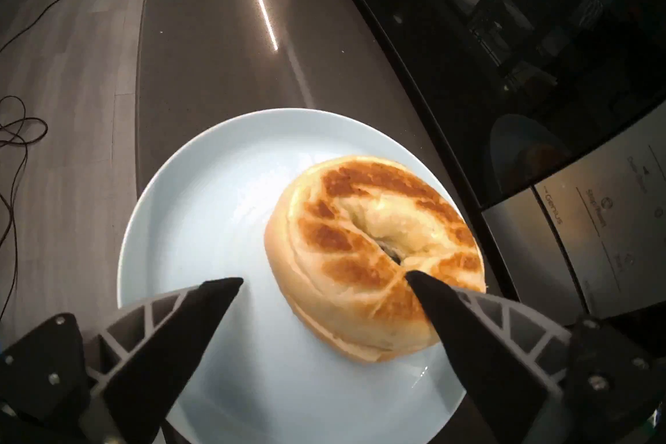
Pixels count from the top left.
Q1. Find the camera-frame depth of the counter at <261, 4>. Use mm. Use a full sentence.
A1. Relative to the camera, the counter at <261, 4> sits at a depth of 230mm.

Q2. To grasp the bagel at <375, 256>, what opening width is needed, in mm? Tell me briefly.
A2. In reality, the bagel at <375, 256> is 74mm wide.

